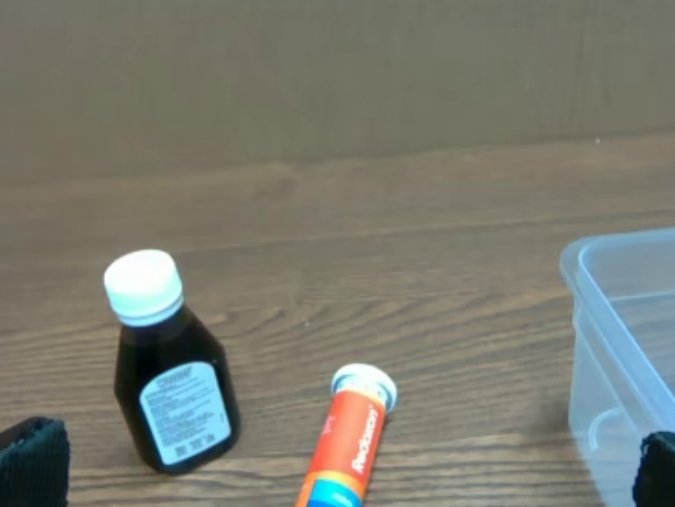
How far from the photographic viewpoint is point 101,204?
57.4 cm

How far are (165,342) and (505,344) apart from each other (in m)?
0.20

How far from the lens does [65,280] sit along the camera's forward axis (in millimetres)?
463

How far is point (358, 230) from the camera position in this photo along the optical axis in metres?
0.48

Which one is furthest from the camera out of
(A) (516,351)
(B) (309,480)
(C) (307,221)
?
(C) (307,221)

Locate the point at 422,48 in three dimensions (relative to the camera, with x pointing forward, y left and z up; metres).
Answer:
(0.554, -0.080, 0.192)

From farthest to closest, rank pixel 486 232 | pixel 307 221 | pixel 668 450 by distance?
1. pixel 307 221
2. pixel 486 232
3. pixel 668 450

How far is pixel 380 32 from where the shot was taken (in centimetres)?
54.5

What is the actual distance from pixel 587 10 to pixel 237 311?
0.42 m

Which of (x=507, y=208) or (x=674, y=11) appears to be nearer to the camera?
(x=507, y=208)

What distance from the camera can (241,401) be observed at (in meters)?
0.34

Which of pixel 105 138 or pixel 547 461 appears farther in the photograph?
pixel 105 138

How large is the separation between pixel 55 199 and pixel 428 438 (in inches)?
18.08

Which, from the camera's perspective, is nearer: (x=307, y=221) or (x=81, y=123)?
(x=307, y=221)

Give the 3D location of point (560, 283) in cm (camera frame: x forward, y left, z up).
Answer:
(39.9, -15.1, -2.0)

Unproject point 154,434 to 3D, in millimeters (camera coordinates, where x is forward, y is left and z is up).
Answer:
(280, 85, -84)

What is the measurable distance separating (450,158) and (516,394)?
1.035 ft

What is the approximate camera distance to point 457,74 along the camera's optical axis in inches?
22.32

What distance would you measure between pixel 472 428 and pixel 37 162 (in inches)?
20.54

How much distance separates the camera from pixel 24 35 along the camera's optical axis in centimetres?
54.5

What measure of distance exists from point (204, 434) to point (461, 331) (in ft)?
0.54

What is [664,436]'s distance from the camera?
89mm

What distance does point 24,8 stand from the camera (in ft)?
1.75
